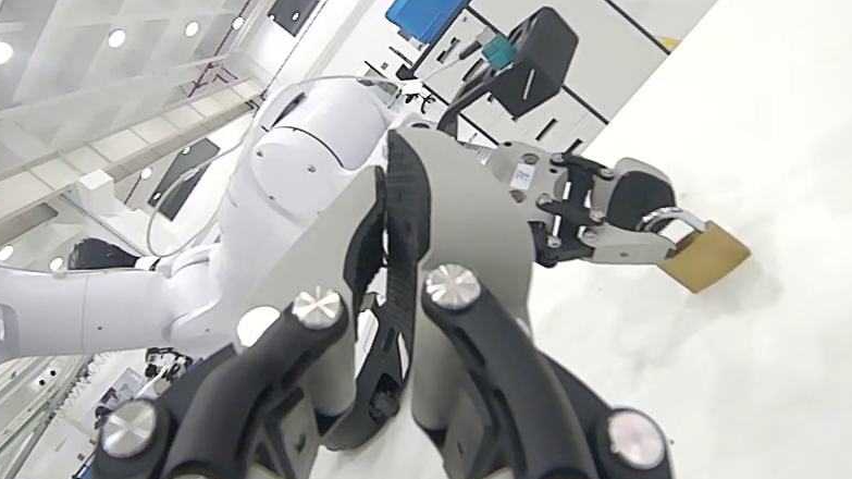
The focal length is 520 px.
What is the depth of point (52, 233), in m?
5.088
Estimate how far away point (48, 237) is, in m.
5.050
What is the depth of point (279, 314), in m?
0.087
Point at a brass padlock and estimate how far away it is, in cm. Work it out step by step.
Location: (706, 260)
Endpoints: (678, 281), (718, 225)
Apparent span = √((718 - 678)² + (281 - 225)²) = 69 px
Physical span ≈ 4.3 cm
Distance = focal length × physical span / apparent span = 520 × 4.3 / 69 = 32.4 cm
